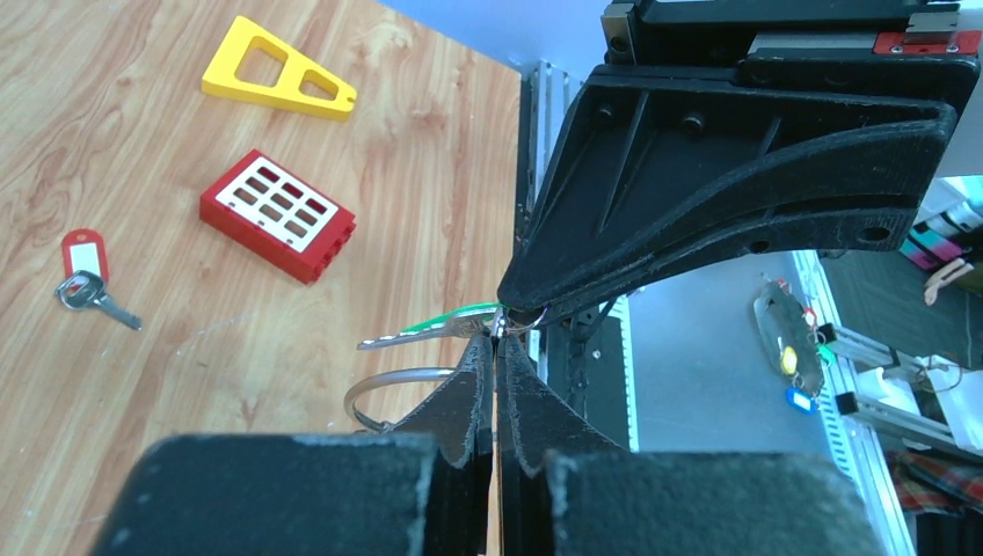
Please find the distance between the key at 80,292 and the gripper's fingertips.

32.6 centimeters

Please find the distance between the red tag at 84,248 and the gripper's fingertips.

34.3 centimeters

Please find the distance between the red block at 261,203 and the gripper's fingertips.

30.7 centimeters

